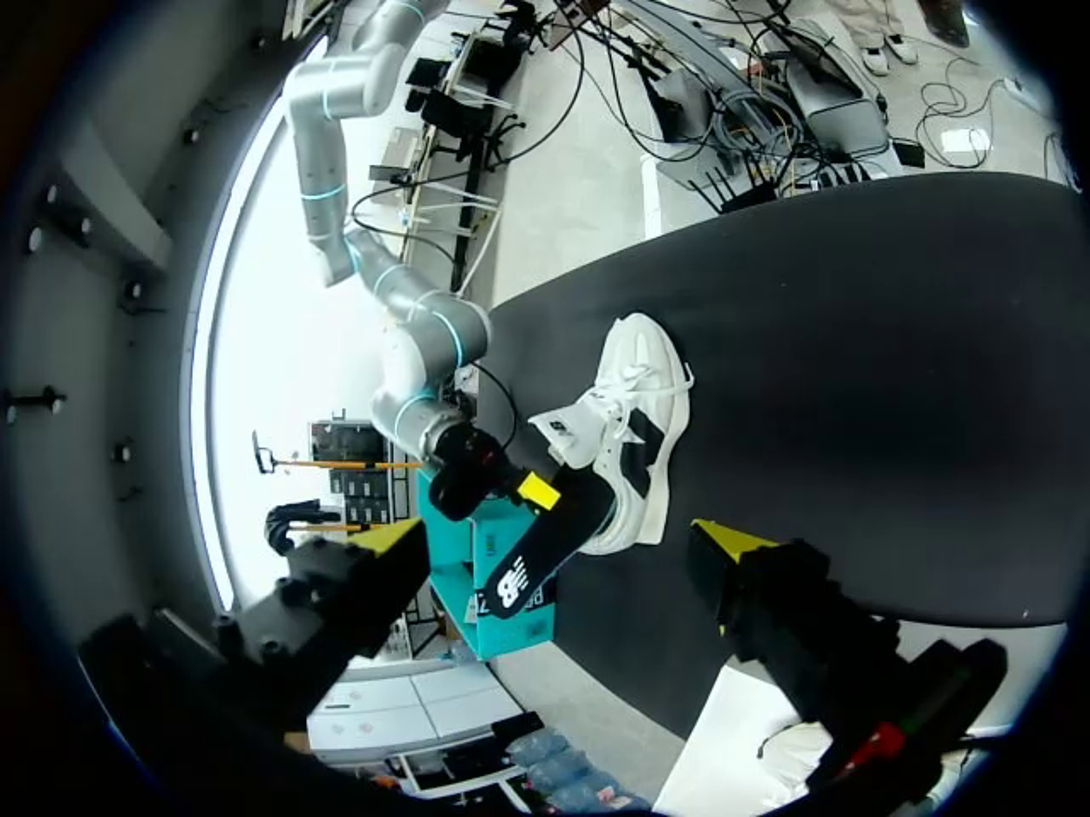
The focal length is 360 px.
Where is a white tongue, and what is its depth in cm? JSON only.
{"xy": [573, 429], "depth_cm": 35.5}
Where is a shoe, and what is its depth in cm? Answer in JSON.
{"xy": [625, 424], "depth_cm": 37.6}
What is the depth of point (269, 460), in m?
1.891
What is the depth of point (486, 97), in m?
2.721
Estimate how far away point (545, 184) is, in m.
2.178
